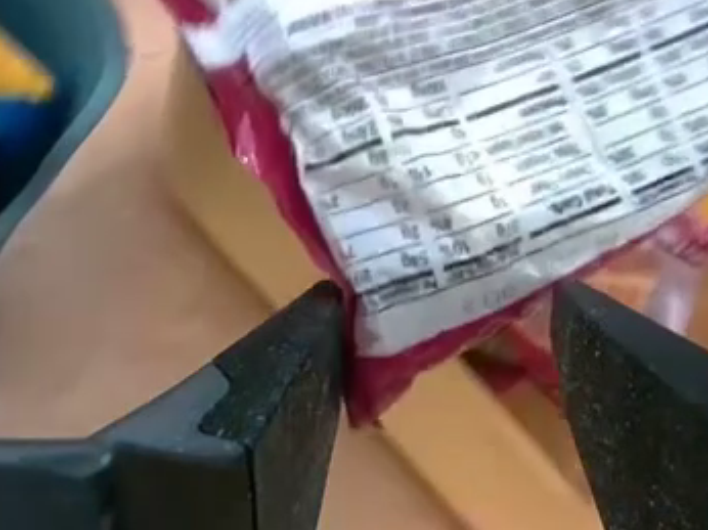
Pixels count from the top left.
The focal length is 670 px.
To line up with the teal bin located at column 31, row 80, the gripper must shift left.
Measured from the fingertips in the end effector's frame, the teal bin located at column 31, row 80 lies 7 cm to the left, 4 cm up and 1 cm forward.
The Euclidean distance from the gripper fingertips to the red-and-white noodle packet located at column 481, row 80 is 4 cm.
